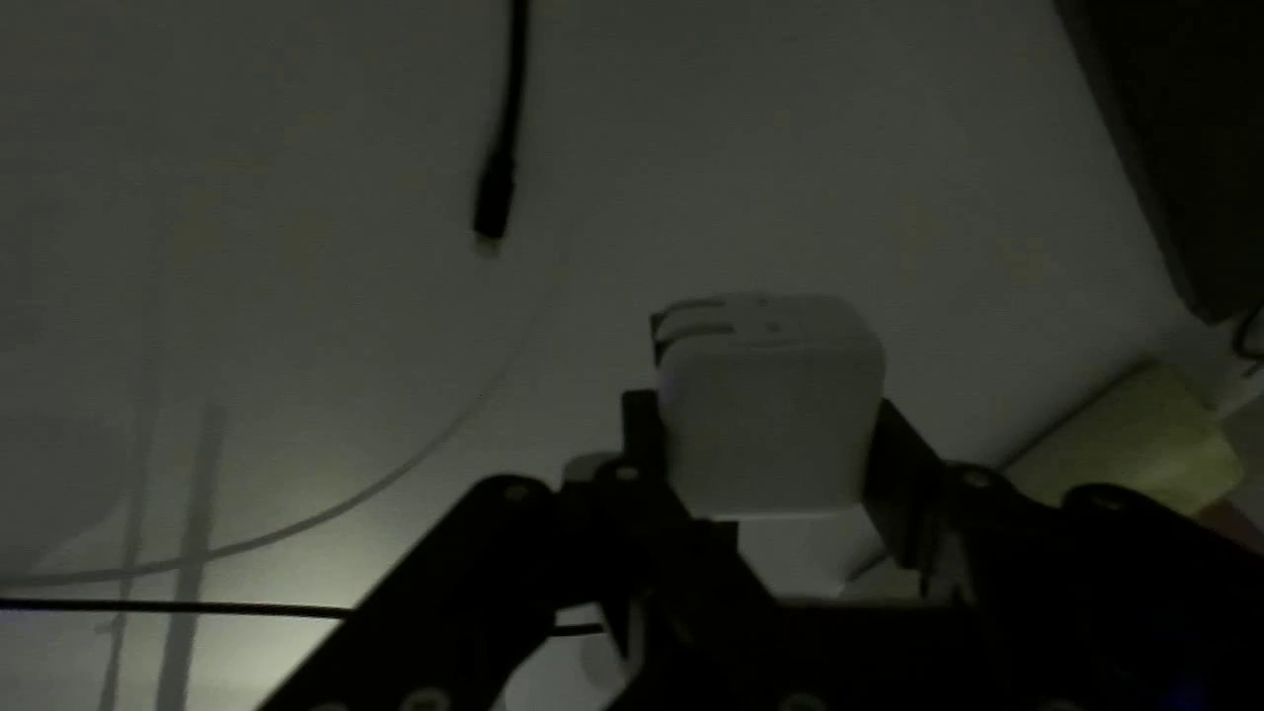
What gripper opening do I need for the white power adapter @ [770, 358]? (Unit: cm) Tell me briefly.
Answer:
The estimated width of the white power adapter @ [770, 358] is 4.3 centimetres.
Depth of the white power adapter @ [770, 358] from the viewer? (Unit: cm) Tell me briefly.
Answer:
The white power adapter @ [770, 358] lies at roughly 13.4 centimetres from the camera.
